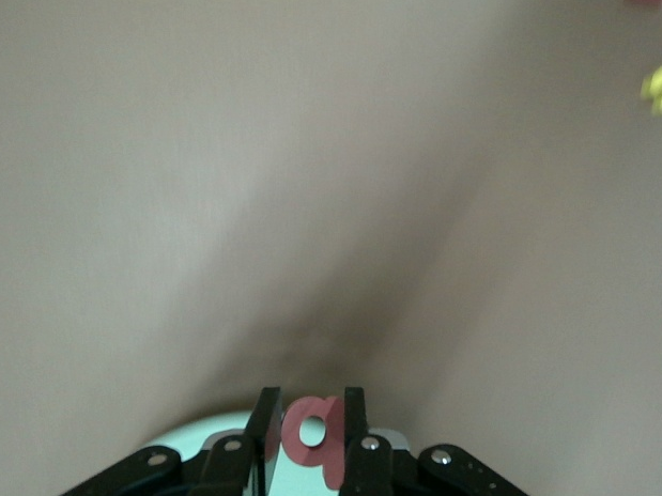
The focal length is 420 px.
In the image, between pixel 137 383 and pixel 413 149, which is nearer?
pixel 137 383

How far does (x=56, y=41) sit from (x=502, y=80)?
0.27m

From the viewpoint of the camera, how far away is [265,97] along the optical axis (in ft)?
0.82

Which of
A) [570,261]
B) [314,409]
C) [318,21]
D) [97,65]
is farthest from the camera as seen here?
[570,261]

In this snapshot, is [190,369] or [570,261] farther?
[570,261]

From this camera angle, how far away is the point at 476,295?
0.894ft

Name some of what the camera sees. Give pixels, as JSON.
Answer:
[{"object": "green plate", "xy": [196, 445]}]

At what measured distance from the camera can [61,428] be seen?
0.23 meters

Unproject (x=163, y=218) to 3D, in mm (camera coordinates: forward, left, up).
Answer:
(241, 97, 17)

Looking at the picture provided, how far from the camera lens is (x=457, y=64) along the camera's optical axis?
27.0 centimetres

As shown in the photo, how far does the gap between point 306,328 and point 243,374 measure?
1.84 inches

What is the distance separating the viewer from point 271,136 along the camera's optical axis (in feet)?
0.82

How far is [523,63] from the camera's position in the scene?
0.910 ft

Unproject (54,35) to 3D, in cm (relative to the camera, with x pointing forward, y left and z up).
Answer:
(23.1, 15.3, 11.7)

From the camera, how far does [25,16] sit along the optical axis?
0.750ft

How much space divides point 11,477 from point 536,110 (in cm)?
38.9

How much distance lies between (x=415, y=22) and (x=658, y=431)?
0.34 metres

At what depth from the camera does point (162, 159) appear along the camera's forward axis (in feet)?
0.79
